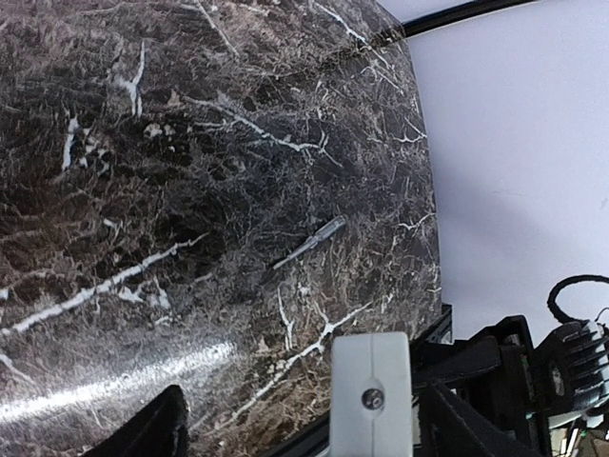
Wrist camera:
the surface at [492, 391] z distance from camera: 14.9 centimetres.
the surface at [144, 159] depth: 23.4 centimetres.
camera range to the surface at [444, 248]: 73.9 centimetres.
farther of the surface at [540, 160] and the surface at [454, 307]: The surface at [454, 307].
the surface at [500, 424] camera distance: 13.4 centimetres.
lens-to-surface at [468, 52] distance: 64.4 centimetres.
